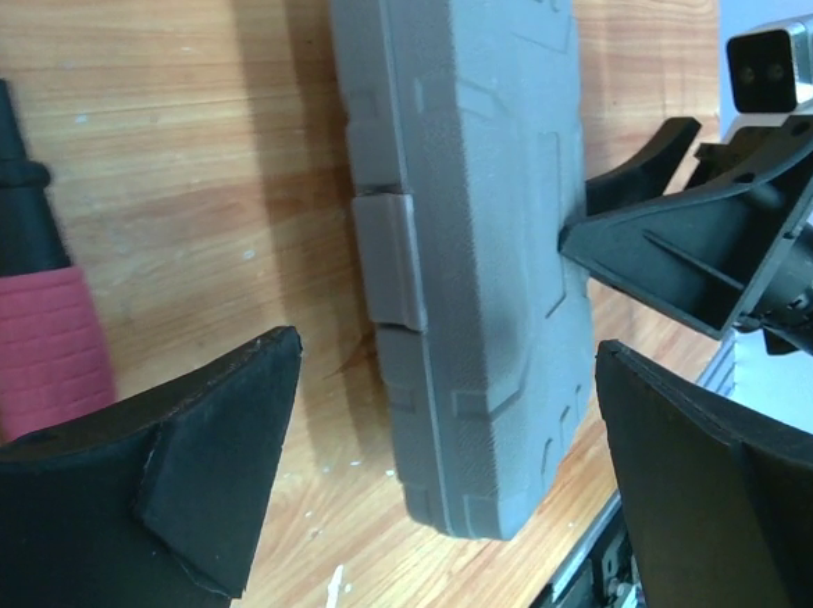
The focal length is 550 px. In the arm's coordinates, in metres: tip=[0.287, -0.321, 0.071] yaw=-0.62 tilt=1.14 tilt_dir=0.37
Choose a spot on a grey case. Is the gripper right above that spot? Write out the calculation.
Grey case: pixel (456, 32)
Where the gripper would land: (387, 339)
Error right in the image ~ -0.007 m (measured in the arm's xy plane; from this camera angle, the point appears right of the landing spot)
Error up in the image ~ 0.082 m
Image right, in the arm's axes = (cos(yaw), sin(yaw)) = (cos(-0.62), sin(-0.62)) = (0.814, -0.581)
Image up, in the arm's axes = (-sin(yaw), cos(yaw)) = (0.581, 0.814)
Move = error right * image right + error up * image up = -0.007 * (0.814, -0.581) + 0.082 * (0.581, 0.814) = (0.042, 0.071) m
New position = tip + move = (0.287, -0.321) + (0.042, 0.071) = (0.329, -0.250) m
Length of the move = sqrt(0.042**2 + 0.071**2) = 0.082 m
Lined up (within 0.02 m)? 0.082 >= 0.02, so no
